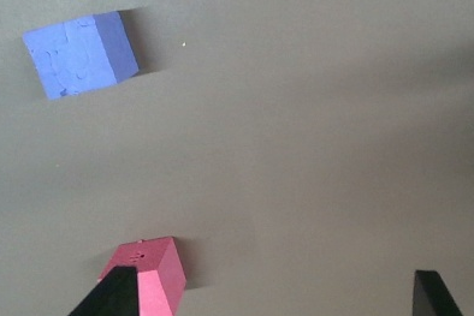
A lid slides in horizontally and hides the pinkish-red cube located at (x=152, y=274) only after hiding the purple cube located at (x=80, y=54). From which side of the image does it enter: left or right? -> left
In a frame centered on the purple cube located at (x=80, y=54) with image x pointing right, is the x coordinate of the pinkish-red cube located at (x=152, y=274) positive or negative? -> positive
